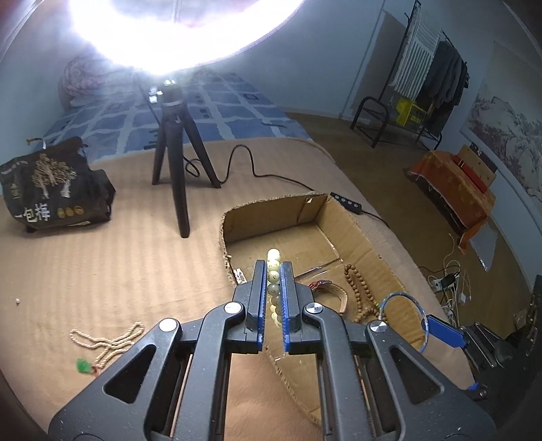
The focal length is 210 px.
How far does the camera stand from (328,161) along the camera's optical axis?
51.2 cm

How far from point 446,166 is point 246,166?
1.454 metres

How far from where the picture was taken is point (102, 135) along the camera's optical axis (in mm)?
412

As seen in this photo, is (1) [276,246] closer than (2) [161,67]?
No

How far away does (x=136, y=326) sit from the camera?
17.3 cm

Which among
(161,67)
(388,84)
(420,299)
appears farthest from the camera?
(388,84)

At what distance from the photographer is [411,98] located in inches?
56.28

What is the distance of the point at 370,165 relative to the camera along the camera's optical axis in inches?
52.23

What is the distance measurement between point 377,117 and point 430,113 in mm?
905

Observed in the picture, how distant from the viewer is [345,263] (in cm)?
28.9

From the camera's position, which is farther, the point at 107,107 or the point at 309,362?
the point at 107,107

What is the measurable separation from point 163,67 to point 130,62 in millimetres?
38

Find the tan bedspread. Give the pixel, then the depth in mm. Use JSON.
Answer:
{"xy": [112, 257], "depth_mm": 219}

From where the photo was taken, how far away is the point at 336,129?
165.8 centimetres

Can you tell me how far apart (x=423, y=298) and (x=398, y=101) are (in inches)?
81.44

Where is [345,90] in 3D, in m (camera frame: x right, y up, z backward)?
(0.708, 1.185, -1.667)

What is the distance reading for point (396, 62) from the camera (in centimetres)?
114.7

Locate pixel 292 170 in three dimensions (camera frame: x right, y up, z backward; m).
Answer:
(0.044, 0.092, -0.440)
